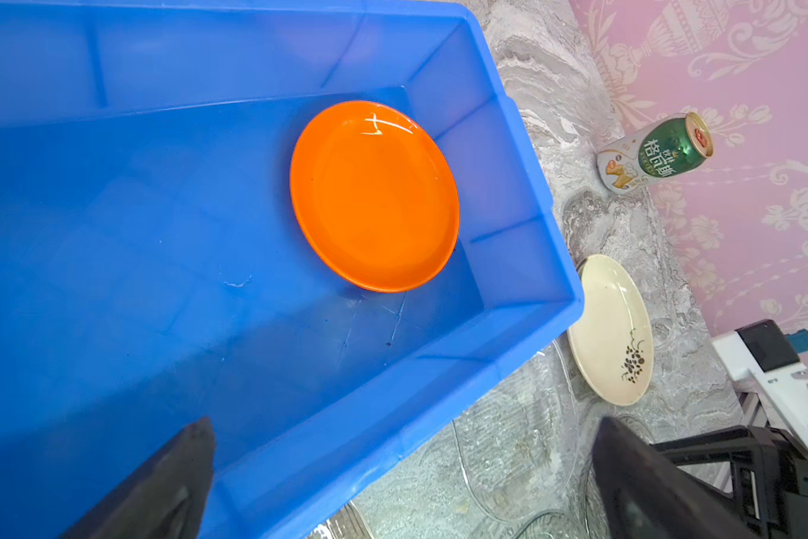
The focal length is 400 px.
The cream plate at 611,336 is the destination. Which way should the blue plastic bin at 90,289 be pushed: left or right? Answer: right
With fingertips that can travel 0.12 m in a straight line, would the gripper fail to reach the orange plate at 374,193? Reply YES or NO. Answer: YES
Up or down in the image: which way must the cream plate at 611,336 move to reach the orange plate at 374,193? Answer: up
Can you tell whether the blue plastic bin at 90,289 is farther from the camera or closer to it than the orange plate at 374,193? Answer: closer
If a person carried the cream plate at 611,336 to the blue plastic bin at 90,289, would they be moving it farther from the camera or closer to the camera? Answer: closer
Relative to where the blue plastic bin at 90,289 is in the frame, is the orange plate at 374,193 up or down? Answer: up
